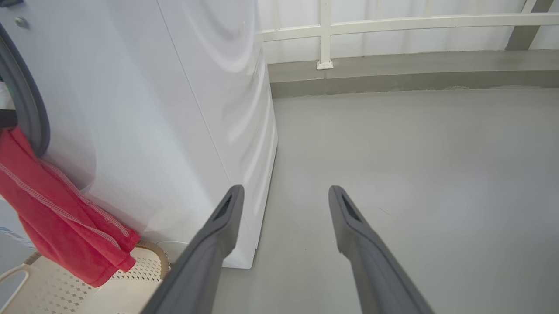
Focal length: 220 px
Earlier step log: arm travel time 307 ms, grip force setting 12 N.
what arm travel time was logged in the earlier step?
The logged arm travel time was 307 ms.
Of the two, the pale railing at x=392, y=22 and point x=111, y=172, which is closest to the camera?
point x=111, y=172
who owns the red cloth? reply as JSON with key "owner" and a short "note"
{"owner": null, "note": "can't tell from the photo"}
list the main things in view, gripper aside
white appliance, red cloth, basket, railing, grey floor
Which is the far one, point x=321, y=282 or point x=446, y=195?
point x=446, y=195
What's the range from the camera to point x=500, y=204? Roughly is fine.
roughly 0.49 m
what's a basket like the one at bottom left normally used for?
holding or carrying laundry
